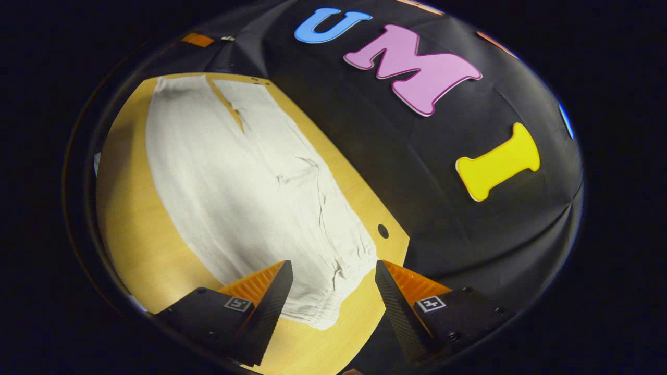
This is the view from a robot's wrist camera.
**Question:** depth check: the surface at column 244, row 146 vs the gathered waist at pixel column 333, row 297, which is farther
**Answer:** surface at column 244, row 146

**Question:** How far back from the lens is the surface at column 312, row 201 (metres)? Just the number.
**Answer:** 0.360

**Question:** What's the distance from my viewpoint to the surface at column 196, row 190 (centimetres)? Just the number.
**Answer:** 19.0

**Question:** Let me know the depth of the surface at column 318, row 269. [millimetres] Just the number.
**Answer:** 271

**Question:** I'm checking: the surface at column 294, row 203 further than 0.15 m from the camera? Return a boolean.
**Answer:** true

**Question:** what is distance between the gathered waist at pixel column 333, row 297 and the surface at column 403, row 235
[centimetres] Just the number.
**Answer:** 44.9

